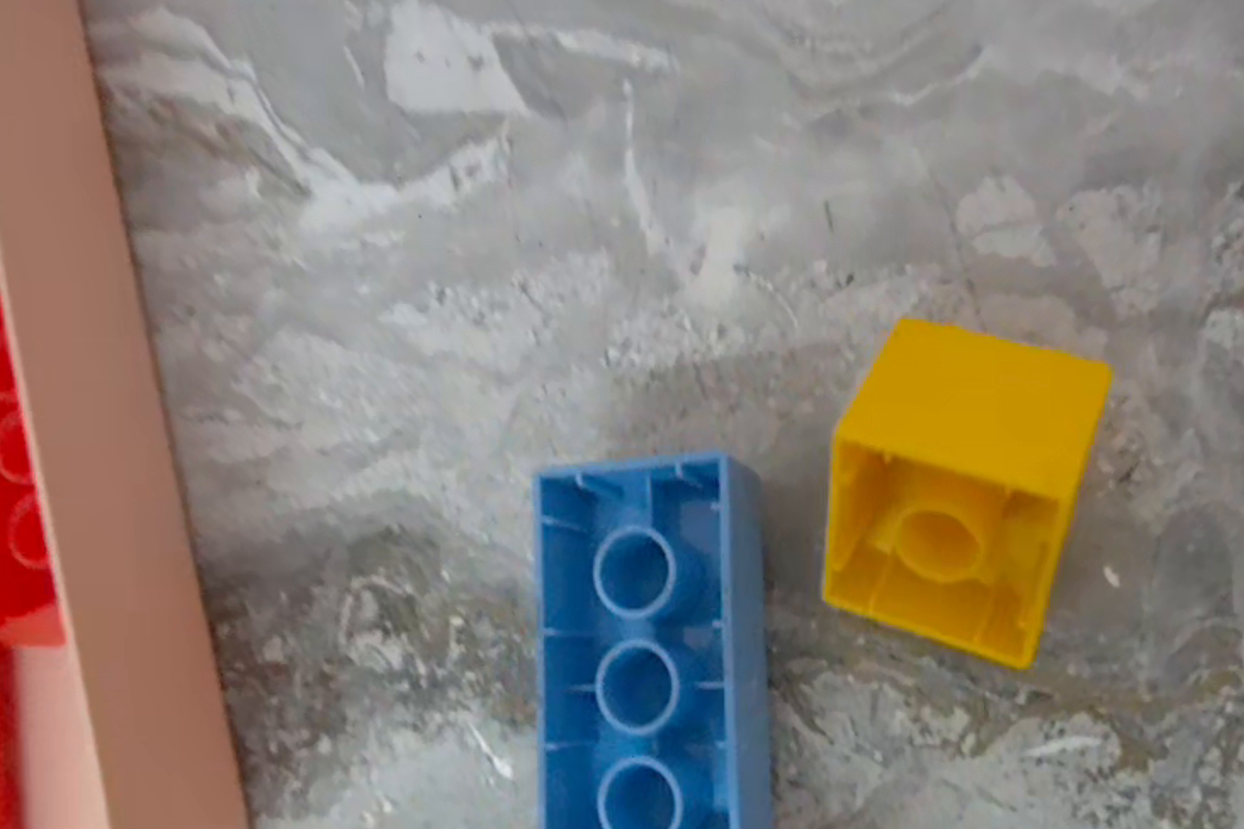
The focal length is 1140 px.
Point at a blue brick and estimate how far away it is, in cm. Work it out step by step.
Location: (650, 529)
Endpoints: (542, 693), (766, 690)
Size in the image = sqrt((766 - 542)**2 + (693 - 690)**2) = 224 px
Physical size ~ 3.4 cm
Distance from the camera = focal length * physical size / size in the image = 1140 * 3.4 / 224 = 17.3 cm
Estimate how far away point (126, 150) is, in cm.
24.5
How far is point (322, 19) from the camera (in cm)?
23.1
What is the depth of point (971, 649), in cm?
17.3
